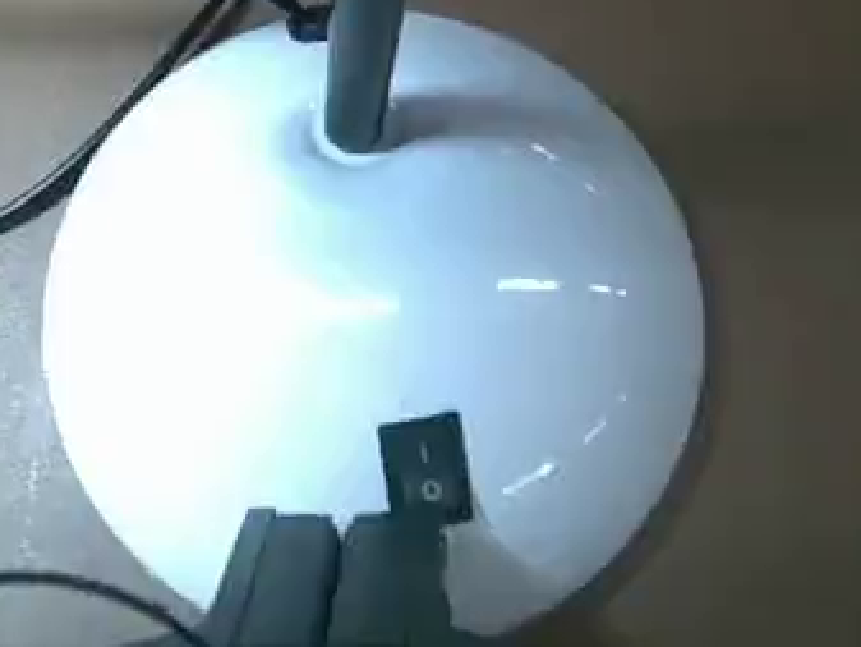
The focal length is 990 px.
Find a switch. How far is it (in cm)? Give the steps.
Position in the image: (425, 464)
Edge pixels: (386, 477), (467, 466)
Apparent size = √((467 - 386)² + (477 - 466)²) = 82 px
True size ≈ 1.5 cm
Distance = focal length · true size / apparent size = 990 · 1.5 / 82 = 18.1 cm
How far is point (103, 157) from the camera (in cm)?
21.3
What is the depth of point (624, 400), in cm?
20.5
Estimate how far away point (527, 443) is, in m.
0.198
